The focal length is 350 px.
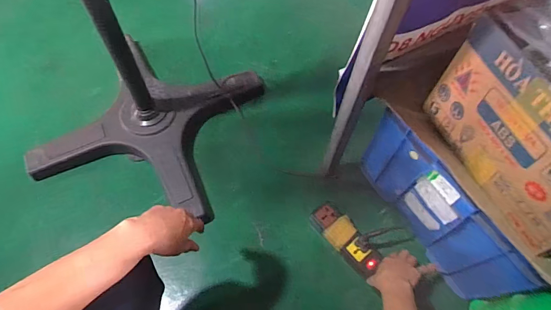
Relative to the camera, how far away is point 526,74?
1.502 ft

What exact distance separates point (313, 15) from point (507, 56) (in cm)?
92.0

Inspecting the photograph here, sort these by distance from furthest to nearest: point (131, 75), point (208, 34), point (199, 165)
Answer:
point (208, 34), point (199, 165), point (131, 75)

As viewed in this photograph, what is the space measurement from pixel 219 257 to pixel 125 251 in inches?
17.08

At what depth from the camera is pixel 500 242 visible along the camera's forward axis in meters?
0.601

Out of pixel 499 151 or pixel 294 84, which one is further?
pixel 294 84

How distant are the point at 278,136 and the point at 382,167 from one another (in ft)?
0.970

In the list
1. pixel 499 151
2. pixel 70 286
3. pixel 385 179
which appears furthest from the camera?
pixel 385 179

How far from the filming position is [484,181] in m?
0.583

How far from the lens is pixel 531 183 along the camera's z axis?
49.7 cm

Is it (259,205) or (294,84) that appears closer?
(259,205)

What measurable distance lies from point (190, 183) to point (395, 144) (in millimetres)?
474

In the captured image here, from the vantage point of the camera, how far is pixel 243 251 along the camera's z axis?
2.689ft

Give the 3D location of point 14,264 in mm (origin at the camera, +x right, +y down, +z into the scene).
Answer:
(-659, 275, 895)

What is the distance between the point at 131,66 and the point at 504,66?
669 millimetres

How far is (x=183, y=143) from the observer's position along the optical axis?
0.898 metres

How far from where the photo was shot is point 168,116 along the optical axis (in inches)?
36.15

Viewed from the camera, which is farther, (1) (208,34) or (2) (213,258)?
(1) (208,34)

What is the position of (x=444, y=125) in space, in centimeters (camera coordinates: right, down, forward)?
(29.9, -5.2, 62.7)

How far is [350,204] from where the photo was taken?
989 millimetres

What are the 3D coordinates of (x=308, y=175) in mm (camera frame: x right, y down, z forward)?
(84, 53, 909)

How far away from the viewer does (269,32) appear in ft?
3.900

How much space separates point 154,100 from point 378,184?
23.68 inches
